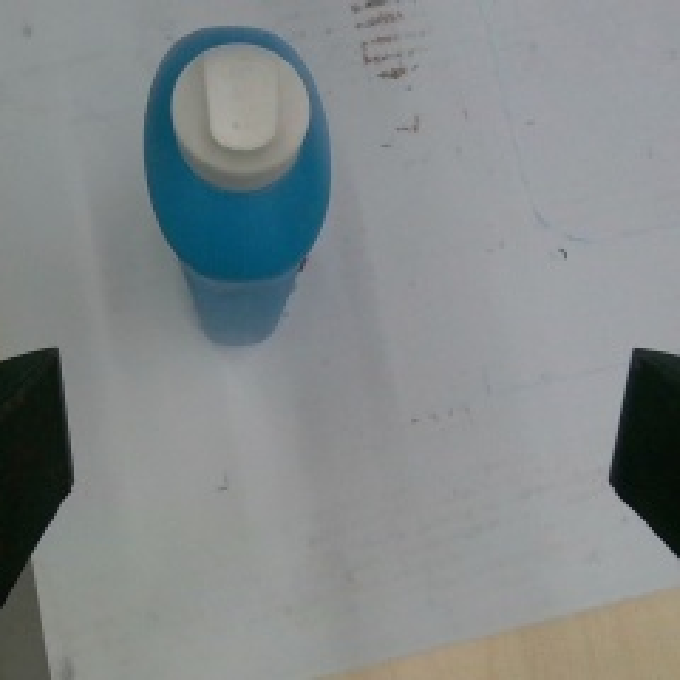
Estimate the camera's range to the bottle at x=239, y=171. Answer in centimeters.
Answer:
It's about 14.4 cm away.
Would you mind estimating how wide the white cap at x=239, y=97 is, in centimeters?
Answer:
Best guess: 3.1 cm.
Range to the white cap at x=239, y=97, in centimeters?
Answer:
Roughly 13.6 cm from the viewpoint.
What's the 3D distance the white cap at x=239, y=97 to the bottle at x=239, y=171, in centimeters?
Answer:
That's roughly 1.6 cm.
